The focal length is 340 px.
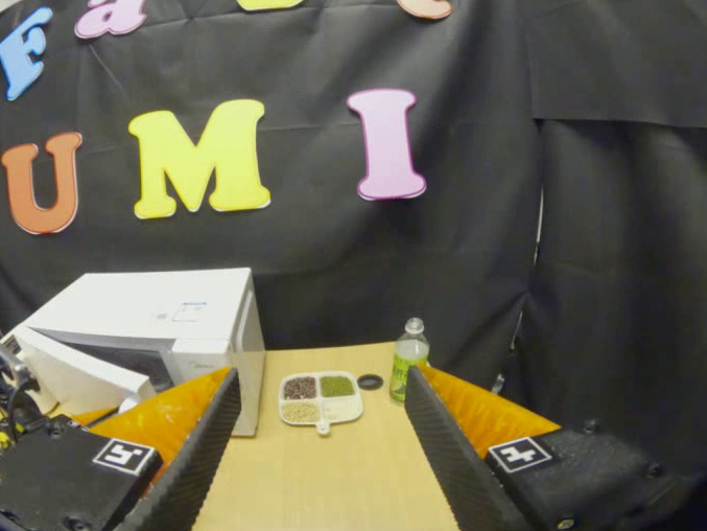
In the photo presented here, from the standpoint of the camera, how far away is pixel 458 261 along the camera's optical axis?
0.89m

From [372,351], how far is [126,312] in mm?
555

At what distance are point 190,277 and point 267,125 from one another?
43.9 cm

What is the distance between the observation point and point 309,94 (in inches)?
27.34

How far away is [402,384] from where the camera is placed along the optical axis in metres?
0.58

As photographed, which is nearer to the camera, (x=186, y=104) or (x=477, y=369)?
(x=186, y=104)

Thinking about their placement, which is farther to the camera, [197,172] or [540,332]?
[540,332]

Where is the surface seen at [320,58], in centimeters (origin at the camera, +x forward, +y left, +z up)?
(65.8, 6.5, 56.5)

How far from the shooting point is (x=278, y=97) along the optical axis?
0.69 metres

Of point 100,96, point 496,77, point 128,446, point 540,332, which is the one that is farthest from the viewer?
point 540,332

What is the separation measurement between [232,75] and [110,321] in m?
0.68

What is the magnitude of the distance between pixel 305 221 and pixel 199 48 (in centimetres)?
57.9

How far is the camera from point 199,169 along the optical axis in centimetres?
71.9

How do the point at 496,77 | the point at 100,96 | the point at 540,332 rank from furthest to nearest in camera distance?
the point at 540,332 → the point at 496,77 → the point at 100,96

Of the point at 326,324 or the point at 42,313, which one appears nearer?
the point at 42,313

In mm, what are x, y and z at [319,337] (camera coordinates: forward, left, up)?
(921, 94, -230)

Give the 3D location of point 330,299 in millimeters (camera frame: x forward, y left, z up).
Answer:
(881, 60, -103)

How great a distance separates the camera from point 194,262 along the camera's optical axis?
2.608 ft

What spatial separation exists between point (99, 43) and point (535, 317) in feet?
5.12

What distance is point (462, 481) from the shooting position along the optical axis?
77 mm

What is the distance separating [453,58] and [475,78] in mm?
85

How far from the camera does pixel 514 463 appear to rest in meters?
0.07

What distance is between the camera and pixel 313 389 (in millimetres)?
635
